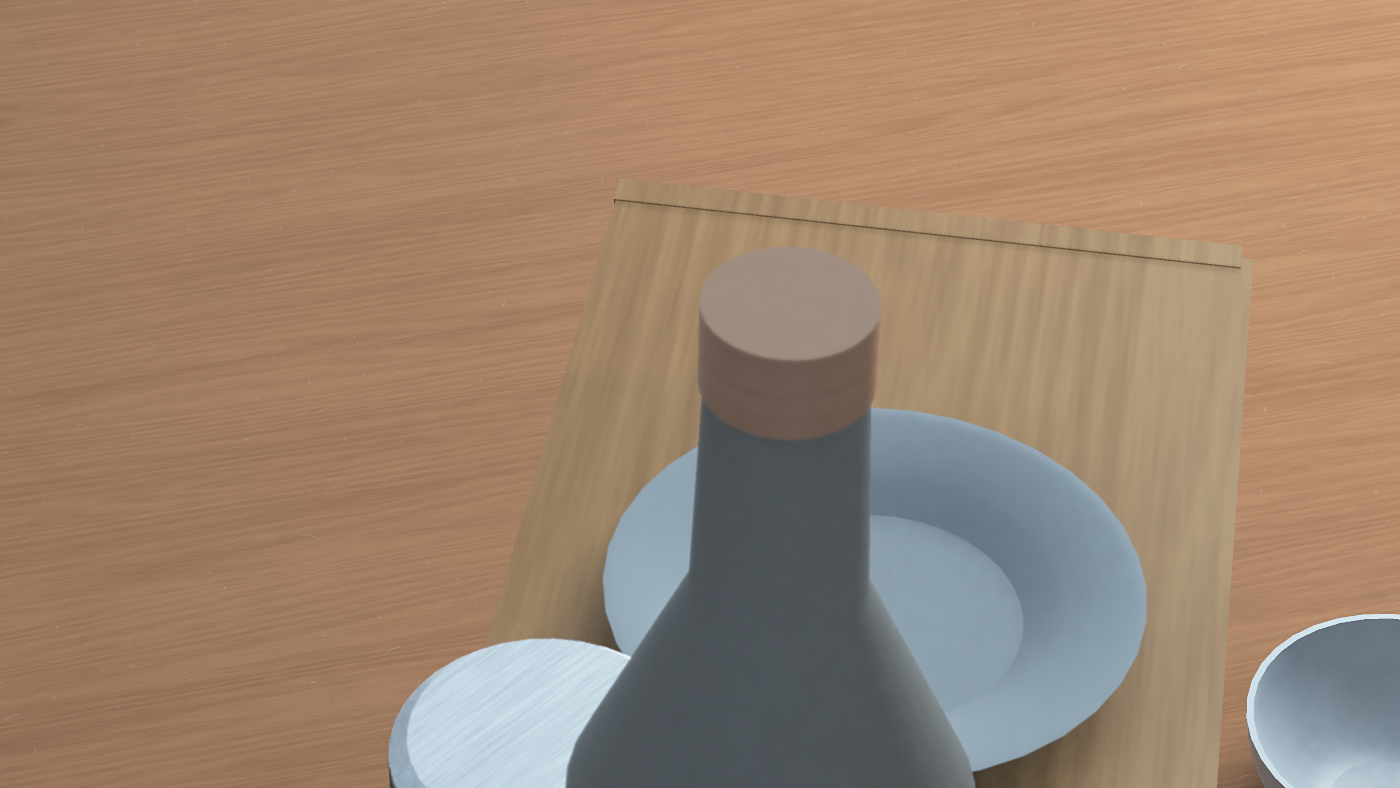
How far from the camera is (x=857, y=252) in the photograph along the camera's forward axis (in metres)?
1.10

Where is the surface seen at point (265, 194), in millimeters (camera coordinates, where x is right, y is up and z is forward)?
(-232, 106, 1942)

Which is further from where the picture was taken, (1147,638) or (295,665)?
(295,665)

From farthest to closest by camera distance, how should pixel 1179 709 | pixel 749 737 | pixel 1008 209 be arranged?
pixel 1008 209
pixel 1179 709
pixel 749 737

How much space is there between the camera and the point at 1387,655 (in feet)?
5.36

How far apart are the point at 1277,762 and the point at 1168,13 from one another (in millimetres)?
614

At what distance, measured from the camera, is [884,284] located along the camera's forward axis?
42.82 inches

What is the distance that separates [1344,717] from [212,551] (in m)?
0.53

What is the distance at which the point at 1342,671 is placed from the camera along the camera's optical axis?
1633 millimetres

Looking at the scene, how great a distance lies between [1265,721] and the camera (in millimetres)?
1606

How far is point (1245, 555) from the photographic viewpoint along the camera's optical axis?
1737mm

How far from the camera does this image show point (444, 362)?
1.84 meters

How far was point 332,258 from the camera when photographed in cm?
190.1

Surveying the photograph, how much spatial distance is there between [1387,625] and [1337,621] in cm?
2.3

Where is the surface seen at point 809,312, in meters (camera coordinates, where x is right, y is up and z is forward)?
(0.018, 0.013, 0.597)

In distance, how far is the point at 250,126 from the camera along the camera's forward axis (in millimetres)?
1989

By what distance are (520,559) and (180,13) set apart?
44.75 inches

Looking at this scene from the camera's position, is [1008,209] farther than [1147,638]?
Yes

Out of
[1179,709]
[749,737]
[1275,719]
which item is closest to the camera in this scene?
[749,737]

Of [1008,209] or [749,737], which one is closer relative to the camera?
[749,737]

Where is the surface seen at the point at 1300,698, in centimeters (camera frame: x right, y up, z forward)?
(26.8, -13.6, 162.5)

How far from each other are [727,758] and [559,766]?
13.5cm

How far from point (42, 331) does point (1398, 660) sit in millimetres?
700
